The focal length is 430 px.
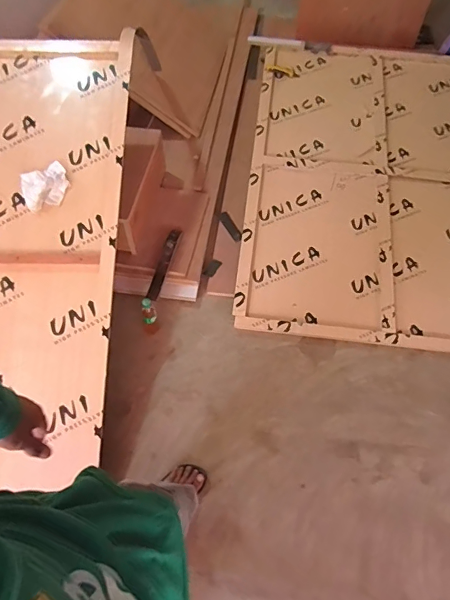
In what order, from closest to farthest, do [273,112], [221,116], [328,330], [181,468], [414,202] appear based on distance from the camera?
[181,468] < [328,330] < [414,202] < [273,112] < [221,116]

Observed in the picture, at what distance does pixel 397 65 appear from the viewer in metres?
2.275

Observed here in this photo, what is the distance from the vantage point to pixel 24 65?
1.597 metres

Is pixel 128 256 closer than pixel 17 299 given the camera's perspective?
No

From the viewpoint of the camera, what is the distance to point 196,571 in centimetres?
122.1

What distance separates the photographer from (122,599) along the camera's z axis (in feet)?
1.080

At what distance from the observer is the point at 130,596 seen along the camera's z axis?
33.6cm

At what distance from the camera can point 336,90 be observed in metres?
2.186

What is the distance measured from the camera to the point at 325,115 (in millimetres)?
2117

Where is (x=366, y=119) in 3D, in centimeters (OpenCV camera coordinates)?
(70.1, -89.3, 210.5)

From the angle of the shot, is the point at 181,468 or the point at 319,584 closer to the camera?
the point at 319,584

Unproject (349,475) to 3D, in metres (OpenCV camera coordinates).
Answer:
(0.392, 0.553, 1.345)

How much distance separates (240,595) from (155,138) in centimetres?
168.9

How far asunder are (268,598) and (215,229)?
1380mm

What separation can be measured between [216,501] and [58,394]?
1.958 feet

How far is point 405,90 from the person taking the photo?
2194 mm

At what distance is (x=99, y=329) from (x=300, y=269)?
0.848 meters

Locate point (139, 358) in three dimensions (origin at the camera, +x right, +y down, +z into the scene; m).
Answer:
(-0.322, 0.221, 1.611)

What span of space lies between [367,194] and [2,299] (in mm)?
1537

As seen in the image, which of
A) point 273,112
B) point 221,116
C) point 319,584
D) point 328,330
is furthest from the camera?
point 221,116

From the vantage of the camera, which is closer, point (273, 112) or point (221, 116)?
point (273, 112)

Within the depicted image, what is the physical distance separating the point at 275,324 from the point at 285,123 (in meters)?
1.064

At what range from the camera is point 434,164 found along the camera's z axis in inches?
78.36
